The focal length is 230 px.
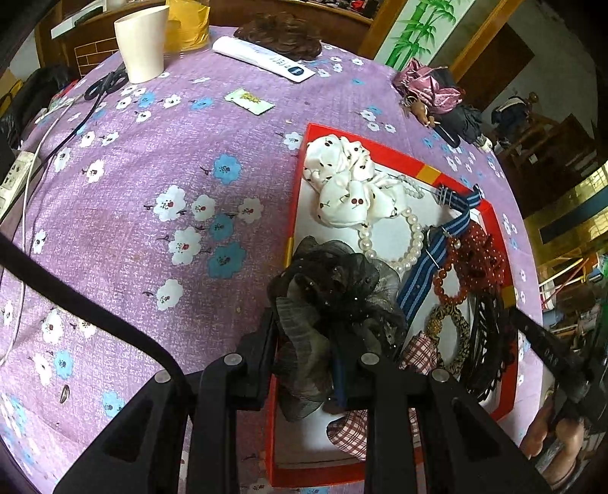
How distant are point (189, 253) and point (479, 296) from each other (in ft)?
0.834

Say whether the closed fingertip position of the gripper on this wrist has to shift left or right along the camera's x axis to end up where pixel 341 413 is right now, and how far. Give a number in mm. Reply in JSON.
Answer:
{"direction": "right", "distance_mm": 28}

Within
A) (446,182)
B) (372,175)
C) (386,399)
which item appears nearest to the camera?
(386,399)

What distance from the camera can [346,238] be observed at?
17.5cm

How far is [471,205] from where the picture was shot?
0.649 feet

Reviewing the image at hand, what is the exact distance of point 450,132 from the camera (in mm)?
306

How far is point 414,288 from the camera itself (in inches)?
6.62

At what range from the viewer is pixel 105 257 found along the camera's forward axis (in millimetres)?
123

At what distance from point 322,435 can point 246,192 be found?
0.610ft

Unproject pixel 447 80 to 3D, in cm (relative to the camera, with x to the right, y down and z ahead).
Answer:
(27.0, -32.3, 27.8)

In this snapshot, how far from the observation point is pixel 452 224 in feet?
0.632

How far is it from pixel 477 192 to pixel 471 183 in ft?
0.401

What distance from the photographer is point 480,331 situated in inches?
6.50

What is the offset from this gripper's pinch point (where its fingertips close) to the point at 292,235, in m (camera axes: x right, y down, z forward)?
(-0.006, -0.047, 0.027)

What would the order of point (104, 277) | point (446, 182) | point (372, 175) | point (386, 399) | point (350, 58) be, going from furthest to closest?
point (350, 58), point (446, 182), point (372, 175), point (104, 277), point (386, 399)

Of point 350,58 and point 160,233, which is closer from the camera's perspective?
point 160,233

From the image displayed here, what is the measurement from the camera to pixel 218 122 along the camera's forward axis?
0.190 m

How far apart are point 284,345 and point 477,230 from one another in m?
0.224

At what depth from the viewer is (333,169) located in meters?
0.154

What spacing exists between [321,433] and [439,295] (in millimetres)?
148

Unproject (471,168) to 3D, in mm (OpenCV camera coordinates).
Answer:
(299, -151, 313)

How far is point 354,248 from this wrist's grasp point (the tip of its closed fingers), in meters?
0.071

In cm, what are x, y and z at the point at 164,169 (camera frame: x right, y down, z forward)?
(-11.3, -7.0, 15.8)

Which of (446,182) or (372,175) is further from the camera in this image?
(446,182)

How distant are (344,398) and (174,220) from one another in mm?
152

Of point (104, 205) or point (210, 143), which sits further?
point (210, 143)

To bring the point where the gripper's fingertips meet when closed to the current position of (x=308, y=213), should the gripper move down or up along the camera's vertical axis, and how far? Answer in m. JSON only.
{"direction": "up", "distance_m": 0.065}
